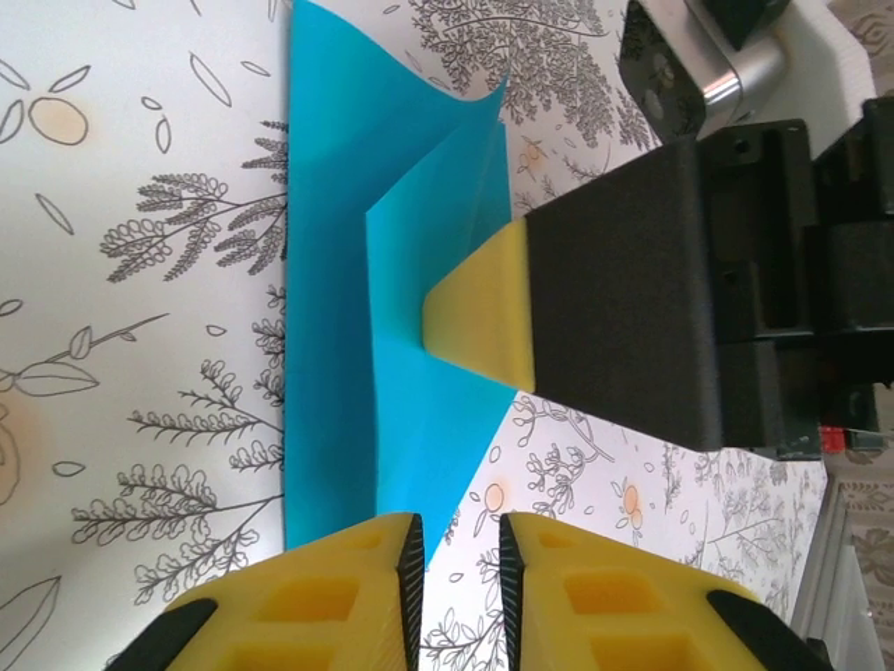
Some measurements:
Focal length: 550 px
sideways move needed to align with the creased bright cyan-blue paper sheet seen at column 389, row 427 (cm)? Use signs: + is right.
-1.8
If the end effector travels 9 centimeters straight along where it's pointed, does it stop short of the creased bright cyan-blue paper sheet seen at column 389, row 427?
No
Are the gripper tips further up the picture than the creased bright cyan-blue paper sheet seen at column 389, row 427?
No
